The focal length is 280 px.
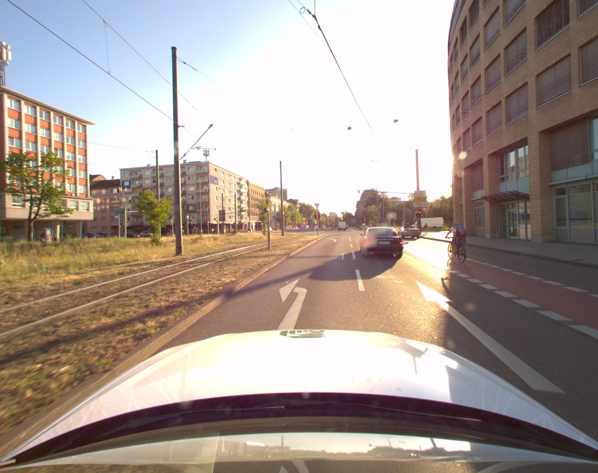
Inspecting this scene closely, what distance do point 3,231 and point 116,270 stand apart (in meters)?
54.7

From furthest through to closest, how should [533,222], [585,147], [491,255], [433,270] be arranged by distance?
1. [533,222]
2. [585,147]
3. [491,255]
4. [433,270]

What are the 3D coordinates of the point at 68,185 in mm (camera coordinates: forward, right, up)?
(49199, -41432, 9138)

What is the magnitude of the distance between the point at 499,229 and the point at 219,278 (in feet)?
75.4

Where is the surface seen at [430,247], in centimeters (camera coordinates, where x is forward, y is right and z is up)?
(1747, 832, -69)

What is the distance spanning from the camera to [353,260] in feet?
39.0

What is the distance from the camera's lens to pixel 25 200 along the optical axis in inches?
1463

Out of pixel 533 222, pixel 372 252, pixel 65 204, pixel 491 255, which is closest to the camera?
pixel 372 252

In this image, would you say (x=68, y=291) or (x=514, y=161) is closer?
(x=68, y=291)

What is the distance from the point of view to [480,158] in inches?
935

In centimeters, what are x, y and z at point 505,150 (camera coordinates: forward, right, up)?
(2107, 1597, 655)

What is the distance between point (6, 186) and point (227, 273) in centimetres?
5186

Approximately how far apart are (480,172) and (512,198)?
20.6 ft

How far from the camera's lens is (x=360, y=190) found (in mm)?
38635

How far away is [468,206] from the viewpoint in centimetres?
2771

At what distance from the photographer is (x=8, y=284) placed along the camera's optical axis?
26.3ft

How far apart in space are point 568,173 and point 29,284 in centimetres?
2519

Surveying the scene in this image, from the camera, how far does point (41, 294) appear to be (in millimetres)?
6749

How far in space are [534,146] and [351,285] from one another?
1831 cm

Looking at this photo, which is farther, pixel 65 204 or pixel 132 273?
pixel 65 204

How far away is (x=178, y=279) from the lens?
7.77 m

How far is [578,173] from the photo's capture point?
50.1 ft
